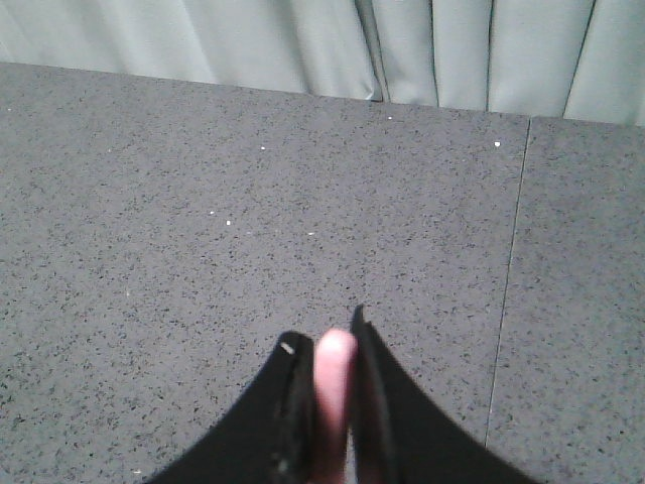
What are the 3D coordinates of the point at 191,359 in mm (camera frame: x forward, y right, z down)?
(341, -87, 88)

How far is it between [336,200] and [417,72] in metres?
0.165

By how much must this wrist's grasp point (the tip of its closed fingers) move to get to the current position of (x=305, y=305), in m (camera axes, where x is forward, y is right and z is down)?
(0.246, -0.013, 0.023)

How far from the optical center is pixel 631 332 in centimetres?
32.1

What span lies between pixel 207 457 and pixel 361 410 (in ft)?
0.117

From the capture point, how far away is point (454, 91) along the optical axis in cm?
49.4

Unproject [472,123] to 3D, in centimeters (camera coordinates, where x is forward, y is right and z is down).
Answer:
(48.8, 15.0, -10.5)

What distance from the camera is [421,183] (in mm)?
439

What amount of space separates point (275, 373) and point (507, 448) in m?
0.242

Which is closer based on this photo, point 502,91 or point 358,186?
point 358,186

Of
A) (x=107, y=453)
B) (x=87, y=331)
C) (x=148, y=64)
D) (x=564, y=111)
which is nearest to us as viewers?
(x=107, y=453)

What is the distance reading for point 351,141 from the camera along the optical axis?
0.491 meters

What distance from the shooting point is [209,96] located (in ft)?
1.890

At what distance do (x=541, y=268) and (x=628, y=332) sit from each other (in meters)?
0.067

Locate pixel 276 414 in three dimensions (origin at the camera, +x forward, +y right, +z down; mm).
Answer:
(77, -7, 29)

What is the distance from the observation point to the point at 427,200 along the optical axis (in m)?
0.423

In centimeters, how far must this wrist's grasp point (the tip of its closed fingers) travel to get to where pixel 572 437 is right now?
23.2

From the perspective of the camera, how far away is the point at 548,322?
0.332m

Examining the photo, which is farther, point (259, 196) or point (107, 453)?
point (259, 196)

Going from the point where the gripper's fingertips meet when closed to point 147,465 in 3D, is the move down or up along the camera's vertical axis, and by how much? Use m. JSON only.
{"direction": "down", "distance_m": 0.107}

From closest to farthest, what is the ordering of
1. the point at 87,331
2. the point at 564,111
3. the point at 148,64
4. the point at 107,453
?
the point at 107,453 < the point at 87,331 < the point at 564,111 < the point at 148,64

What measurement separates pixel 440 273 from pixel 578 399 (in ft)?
0.387

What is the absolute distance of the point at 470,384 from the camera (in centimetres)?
30.8

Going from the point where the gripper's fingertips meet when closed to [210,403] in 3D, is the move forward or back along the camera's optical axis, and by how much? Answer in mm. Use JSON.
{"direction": "forward", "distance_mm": 202}

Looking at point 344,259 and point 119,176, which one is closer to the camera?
point 344,259

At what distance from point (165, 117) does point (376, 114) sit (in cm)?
23.4

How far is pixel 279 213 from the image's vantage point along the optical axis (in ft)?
1.415
